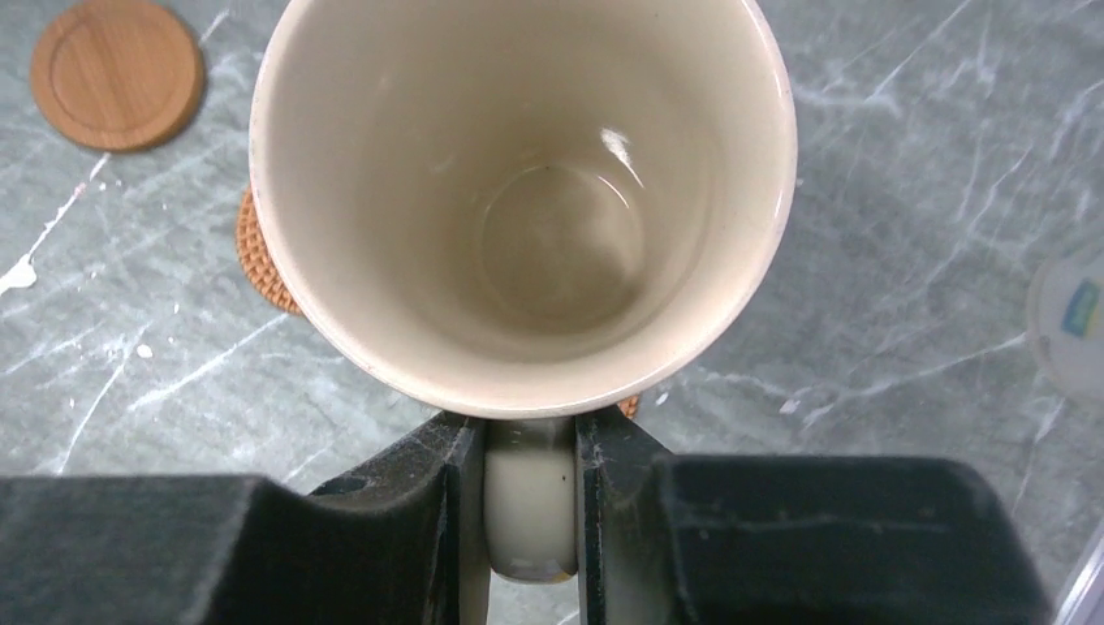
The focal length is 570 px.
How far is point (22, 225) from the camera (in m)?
0.312
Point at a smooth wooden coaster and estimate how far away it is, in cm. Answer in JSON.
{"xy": [116, 59], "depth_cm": 31.5}
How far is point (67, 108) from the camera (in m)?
0.312
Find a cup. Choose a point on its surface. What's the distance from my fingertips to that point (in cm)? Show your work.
Where the fingertips would meet: pixel (540, 381), depth ≈ 14.9 cm
Cup: pixel (522, 156), depth ≈ 17.4 cm
Ahead = object depth − fingertip depth = 17.4 − 14.9 = 2.5 cm
Right of the fingertips ≈ -0.6 cm
Down from the fingertips ≈ -6.6 cm
Straight-line distance = √(ahead² + right² + down²) = √(2.5² + (-0.6)² + (-6.6)²) = 7.1 cm
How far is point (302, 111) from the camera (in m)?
0.102
